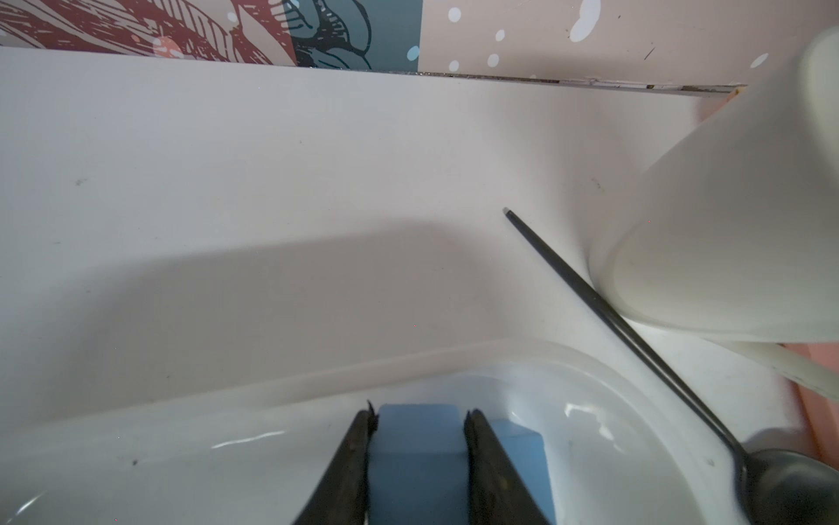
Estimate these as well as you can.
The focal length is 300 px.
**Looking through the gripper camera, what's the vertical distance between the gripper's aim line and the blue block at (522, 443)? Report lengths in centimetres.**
down: 1.5

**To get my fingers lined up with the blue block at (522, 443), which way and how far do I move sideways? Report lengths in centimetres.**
right: 3.7

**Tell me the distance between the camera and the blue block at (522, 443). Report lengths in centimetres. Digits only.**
10.5

